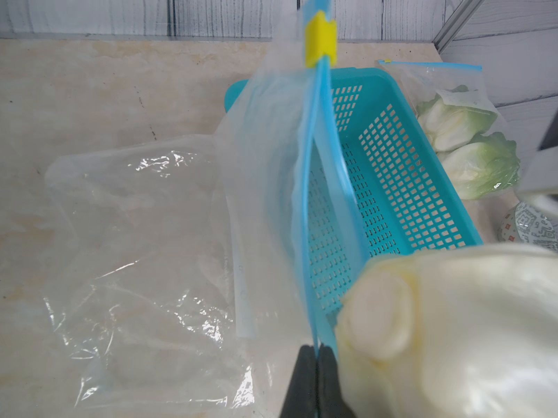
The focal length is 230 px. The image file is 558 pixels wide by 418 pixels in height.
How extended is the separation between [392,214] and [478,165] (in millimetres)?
166

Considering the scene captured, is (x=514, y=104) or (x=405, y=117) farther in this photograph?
(x=514, y=104)

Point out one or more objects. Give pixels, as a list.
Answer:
- zipper bag (269, 147)
- yellow slider (320, 43)

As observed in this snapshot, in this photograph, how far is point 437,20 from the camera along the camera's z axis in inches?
21.11

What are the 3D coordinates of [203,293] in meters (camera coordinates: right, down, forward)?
(-0.089, 0.097, 0.291)

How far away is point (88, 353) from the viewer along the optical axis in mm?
253

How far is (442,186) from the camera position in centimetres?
29.9

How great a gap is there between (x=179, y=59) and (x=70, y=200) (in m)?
0.25

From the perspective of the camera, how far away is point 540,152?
8.2cm

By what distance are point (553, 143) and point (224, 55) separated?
0.46 m

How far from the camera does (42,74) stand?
0.34m

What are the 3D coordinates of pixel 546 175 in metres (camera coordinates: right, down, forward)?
(0.101, -0.012, 0.077)

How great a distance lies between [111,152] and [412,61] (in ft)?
2.05

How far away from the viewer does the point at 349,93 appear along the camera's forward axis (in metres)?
0.34

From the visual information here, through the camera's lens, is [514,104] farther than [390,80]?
Yes

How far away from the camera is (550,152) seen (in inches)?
3.05

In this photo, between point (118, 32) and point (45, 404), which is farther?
point (118, 32)

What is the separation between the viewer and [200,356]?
0.27 m
